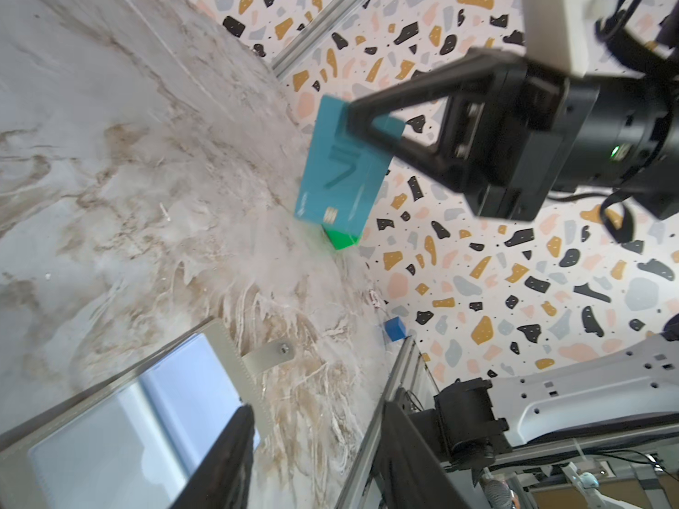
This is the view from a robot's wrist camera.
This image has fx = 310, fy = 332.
Query: What's the offset between my fingertips and the teal credit card seen at (x=340, y=174), per axis of my own frame, in meters? Digits only. Use signs: + is right and up and forward.
Result: (+0.018, +0.036, +0.146)
Query: gripper has to go right for the holder seen at (x=98, y=439)?
Result: No
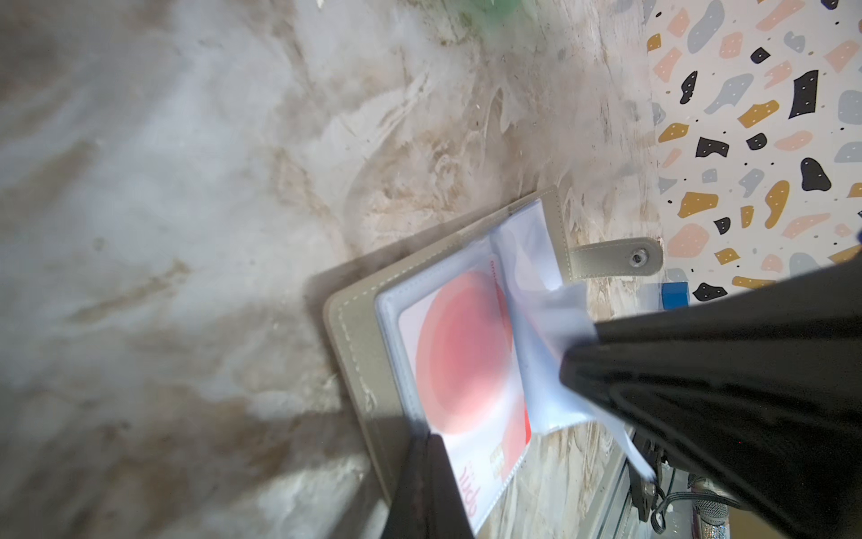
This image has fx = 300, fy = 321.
Query: What's the offset between my fingertips and the red card seen at (x=461, y=355), per axis of my own frame, in meters? Digits only. Positive means right and up and forward.
Result: (+0.014, +0.017, +0.025)
